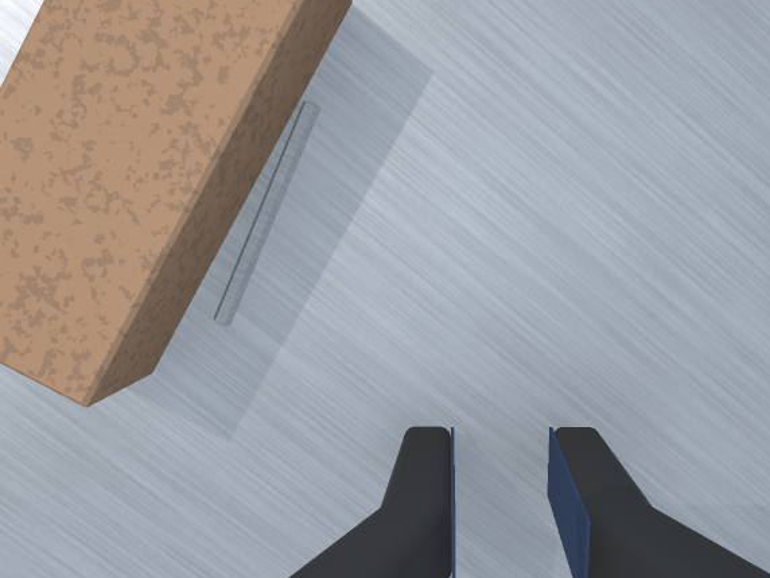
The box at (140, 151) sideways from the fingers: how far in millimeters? 57 mm to the left.
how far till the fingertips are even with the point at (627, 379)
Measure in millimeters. 8 mm.
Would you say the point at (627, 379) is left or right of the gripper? Right.
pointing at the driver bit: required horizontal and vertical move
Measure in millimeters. 45 mm to the left; 49 mm up.
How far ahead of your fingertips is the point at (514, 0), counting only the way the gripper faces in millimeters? 14 mm.
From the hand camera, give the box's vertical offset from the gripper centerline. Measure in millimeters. 59 mm up.
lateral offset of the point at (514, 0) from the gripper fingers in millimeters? 2 mm to the right.
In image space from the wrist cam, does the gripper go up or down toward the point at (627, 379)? Up.
